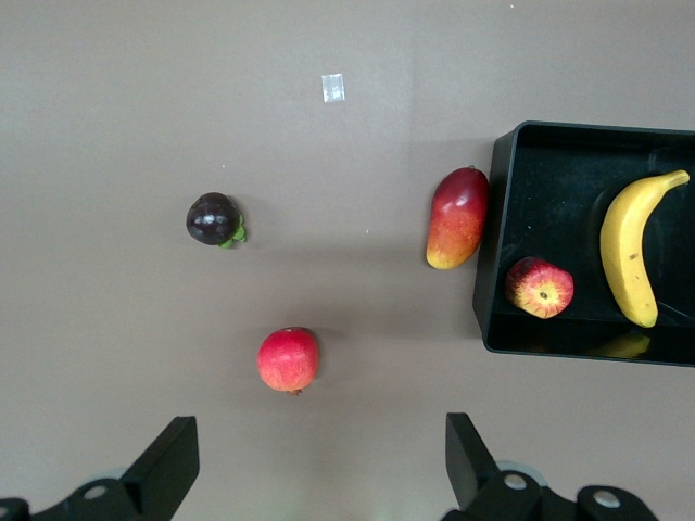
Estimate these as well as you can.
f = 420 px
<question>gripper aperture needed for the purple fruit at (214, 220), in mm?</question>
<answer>Best guess: 55 mm.</answer>
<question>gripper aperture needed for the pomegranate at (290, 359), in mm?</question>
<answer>Best guess: 76 mm.</answer>
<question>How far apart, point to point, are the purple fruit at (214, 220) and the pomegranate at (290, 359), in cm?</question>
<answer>I'd say 18.5 cm.</answer>
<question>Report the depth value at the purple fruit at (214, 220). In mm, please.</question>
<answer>Its depth is about 478 mm.</answer>
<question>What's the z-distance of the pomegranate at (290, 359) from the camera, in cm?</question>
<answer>It's 50.3 cm away.</answer>
